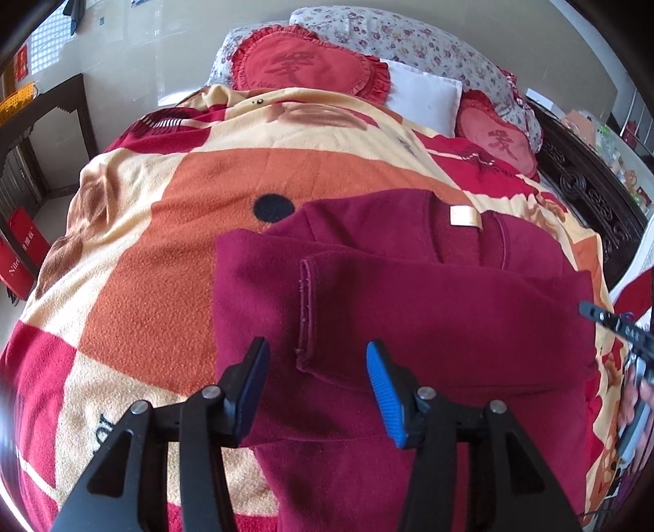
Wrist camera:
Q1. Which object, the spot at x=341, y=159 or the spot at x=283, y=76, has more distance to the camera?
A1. The spot at x=283, y=76

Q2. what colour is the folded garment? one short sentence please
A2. the folded garment is maroon.

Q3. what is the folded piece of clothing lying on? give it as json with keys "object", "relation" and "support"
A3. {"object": "folded garment", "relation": "on", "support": "blanket"}

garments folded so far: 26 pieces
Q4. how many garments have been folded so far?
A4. 26 pieces

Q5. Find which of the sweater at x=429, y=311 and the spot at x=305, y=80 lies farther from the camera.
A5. The spot at x=305, y=80

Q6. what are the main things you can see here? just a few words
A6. bed, blanket, folded garment, pillows, grippers

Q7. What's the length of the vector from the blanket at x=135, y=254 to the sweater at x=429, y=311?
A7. Approximately 22.9 centimetres

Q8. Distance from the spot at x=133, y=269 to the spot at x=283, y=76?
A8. Approximately 58.9 centimetres

